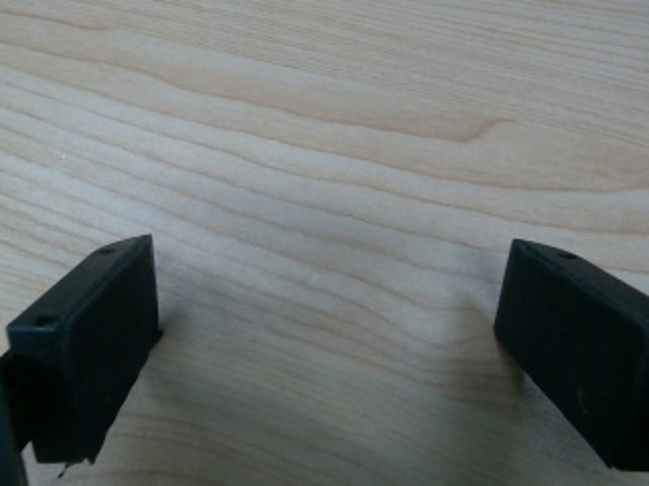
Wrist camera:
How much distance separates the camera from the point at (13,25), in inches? 5.7 in
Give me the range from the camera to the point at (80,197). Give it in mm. 114 mm
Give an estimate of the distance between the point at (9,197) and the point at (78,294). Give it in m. 0.072 m
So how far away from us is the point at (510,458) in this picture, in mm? 93 mm
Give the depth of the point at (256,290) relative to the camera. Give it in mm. 106 mm
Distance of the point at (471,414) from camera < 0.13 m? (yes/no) yes
